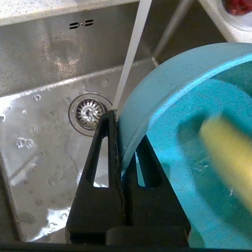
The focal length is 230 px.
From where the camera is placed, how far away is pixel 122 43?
526 millimetres

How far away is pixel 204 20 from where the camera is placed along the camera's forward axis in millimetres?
487

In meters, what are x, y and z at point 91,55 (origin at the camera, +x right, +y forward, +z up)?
(-0.080, 0.519, 0.162)

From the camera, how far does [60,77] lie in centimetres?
54.2

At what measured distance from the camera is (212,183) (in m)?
0.20

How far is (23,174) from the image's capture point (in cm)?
47.0

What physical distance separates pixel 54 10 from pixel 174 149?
1.082 ft

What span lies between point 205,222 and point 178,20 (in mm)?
476

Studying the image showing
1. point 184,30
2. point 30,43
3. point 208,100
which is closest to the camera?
point 208,100

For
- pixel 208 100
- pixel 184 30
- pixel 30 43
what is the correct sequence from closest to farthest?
pixel 208 100
pixel 30 43
pixel 184 30

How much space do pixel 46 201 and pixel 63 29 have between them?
35.0 cm

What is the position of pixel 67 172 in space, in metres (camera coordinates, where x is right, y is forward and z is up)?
(-0.132, 0.499, -0.104)

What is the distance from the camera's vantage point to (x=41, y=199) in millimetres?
463

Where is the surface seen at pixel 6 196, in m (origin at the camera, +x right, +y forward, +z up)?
(-0.247, 0.438, -0.145)

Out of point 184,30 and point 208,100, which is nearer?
point 208,100

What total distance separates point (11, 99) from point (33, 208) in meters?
0.26

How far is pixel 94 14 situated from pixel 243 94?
1.111 ft

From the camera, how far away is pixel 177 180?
0.639ft

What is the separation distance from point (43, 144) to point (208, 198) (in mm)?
404

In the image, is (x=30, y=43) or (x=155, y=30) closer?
(x=30, y=43)

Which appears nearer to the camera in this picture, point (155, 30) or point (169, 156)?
point (169, 156)

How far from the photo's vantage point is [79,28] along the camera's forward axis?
43.2 centimetres

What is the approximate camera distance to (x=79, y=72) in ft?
1.83
